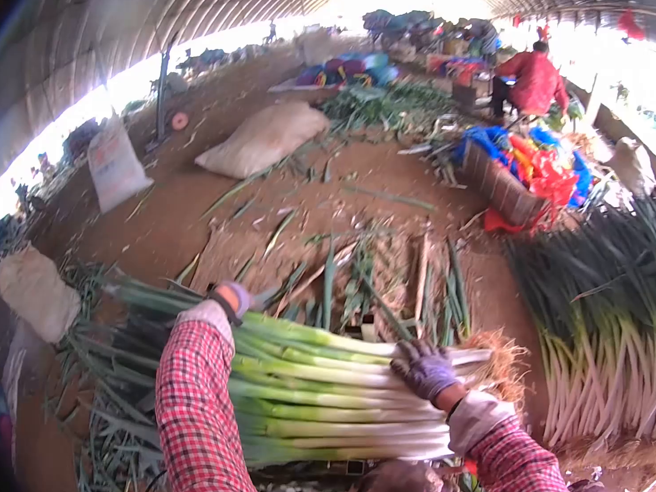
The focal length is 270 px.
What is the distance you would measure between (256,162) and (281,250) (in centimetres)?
95.5

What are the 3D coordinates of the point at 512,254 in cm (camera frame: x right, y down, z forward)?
(82.7, 3.6, 102.9)

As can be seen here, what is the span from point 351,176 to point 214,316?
136.7 cm

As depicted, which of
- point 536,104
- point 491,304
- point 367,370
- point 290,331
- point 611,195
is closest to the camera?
point 367,370

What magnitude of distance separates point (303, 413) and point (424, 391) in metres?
0.212

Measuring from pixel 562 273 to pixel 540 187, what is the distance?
1.363ft

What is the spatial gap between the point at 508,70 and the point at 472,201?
5.377 ft

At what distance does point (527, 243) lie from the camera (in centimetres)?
103.1

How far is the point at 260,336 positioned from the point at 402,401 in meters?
0.289

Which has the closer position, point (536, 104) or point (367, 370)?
point (367, 370)

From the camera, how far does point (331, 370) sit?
0.459 meters

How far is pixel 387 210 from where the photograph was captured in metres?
1.346

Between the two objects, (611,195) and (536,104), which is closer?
(611,195)

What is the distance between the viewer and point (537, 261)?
0.927 metres

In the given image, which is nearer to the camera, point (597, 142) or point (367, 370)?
point (367, 370)

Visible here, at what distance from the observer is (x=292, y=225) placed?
4.532 feet

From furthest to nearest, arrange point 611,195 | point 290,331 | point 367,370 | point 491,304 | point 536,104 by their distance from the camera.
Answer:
1. point 536,104
2. point 611,195
3. point 491,304
4. point 290,331
5. point 367,370

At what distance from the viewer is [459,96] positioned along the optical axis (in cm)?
203.5

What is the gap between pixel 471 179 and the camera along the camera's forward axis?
1399mm

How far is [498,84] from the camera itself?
1850 millimetres

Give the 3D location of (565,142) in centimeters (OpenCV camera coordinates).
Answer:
(185.6, -86.0, 144.7)

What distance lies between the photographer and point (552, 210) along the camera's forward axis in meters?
0.973

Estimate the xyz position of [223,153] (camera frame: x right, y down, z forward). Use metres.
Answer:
(-0.943, -0.810, 2.207)
